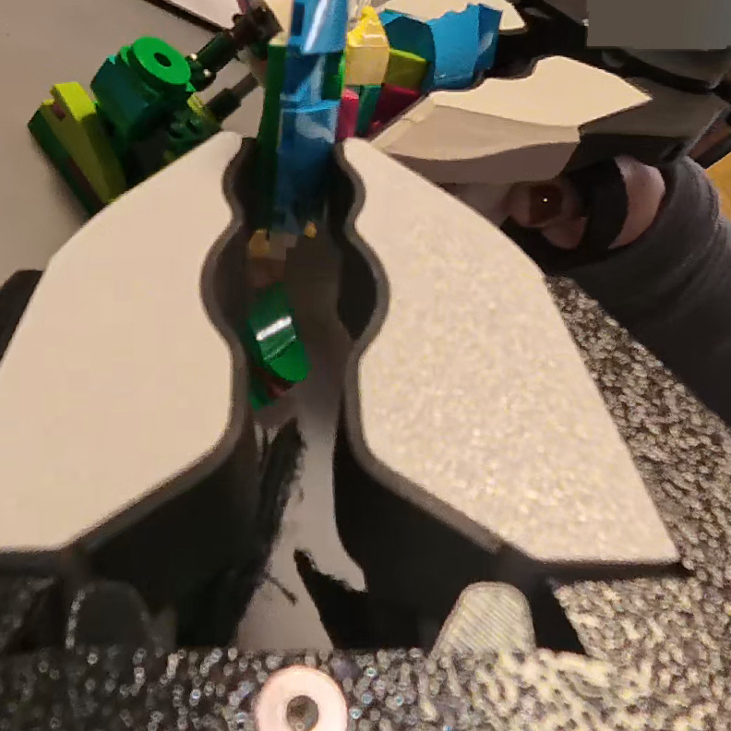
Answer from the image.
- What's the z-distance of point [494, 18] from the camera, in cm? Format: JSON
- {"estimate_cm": 18.1}
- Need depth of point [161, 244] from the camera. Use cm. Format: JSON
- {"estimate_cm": 9.6}
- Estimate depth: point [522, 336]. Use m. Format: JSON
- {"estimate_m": 0.089}
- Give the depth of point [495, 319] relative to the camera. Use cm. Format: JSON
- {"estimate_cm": 9.1}
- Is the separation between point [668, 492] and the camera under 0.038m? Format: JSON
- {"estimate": false}
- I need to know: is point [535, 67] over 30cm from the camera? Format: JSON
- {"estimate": false}
